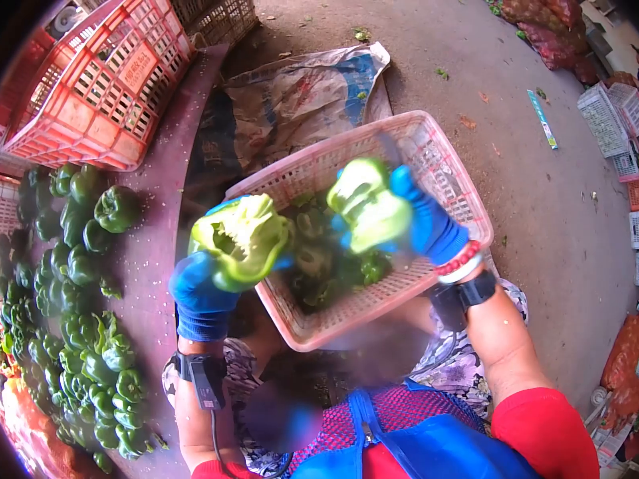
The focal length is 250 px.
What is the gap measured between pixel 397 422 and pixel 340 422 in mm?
69

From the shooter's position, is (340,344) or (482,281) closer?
(482,281)

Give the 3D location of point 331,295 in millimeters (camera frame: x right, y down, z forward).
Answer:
(34, 156, 674)

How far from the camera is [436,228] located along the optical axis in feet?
0.86

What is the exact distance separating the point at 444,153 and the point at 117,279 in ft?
2.54

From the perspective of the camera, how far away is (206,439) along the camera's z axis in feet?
0.69

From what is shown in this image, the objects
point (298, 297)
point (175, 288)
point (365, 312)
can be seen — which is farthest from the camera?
point (298, 297)

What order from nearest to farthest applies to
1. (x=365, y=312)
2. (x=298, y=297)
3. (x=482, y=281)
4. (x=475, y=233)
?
(x=482, y=281)
(x=365, y=312)
(x=475, y=233)
(x=298, y=297)

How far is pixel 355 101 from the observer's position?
2.533 ft

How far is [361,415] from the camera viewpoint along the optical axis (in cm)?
23.5

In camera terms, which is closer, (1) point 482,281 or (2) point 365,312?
(1) point 482,281

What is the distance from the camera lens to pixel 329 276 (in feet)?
2.25

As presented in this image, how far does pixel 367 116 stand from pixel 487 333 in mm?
747

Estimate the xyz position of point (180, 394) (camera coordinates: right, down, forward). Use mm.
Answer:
(-188, 196, 236)

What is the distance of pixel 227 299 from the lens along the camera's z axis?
0.885ft

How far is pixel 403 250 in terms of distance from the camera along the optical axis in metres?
0.29

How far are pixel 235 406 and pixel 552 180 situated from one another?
153.3cm

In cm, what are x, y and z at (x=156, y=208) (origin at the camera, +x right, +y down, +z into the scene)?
(-31.2, -6.4, 39.2)

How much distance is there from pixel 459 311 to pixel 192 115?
0.57 m

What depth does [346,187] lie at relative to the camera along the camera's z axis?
10.48 inches

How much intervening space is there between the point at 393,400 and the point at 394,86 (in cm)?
99.4

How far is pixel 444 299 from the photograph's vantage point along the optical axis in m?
0.27

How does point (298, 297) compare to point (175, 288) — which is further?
point (298, 297)
